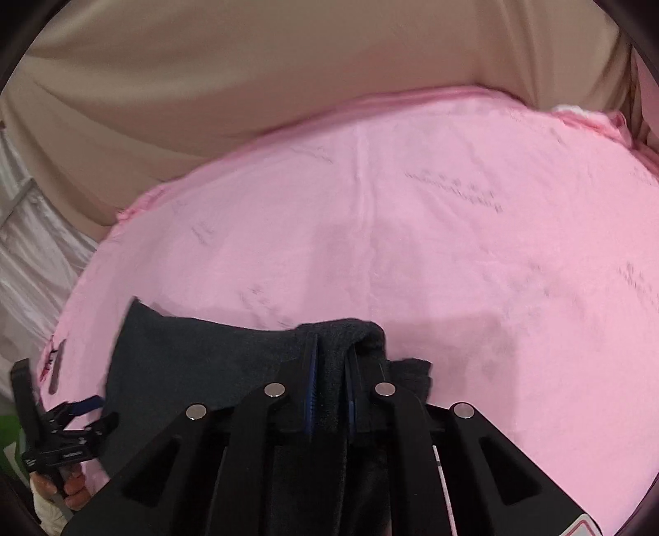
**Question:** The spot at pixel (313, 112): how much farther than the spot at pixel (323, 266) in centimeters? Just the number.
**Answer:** 13.6

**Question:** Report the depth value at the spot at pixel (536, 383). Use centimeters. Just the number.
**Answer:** 10.6

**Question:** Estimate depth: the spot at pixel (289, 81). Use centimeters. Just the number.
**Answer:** 29.1

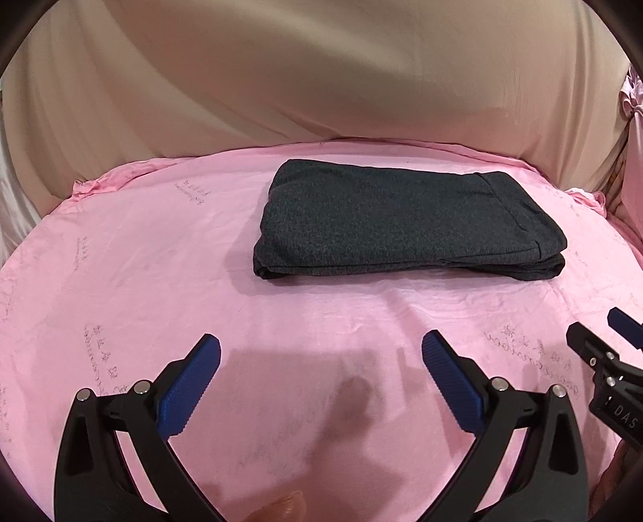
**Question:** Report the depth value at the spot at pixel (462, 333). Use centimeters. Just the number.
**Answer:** 15.5

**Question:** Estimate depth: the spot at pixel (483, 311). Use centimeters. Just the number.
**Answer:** 16.6

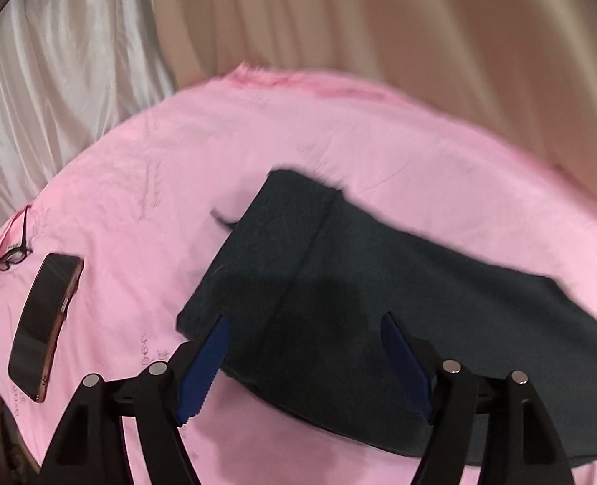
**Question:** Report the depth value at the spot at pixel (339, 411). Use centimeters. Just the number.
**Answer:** 12.0

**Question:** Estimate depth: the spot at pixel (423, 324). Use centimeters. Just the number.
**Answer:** 15.1

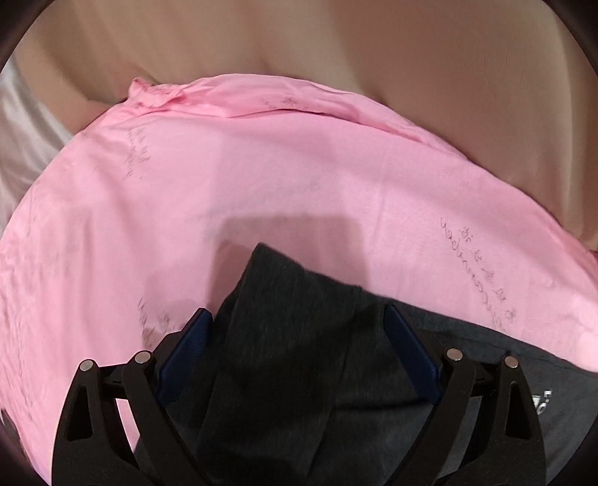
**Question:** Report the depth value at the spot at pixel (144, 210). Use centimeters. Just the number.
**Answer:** 13.4

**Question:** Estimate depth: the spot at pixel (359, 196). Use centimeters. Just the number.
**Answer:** 13.9

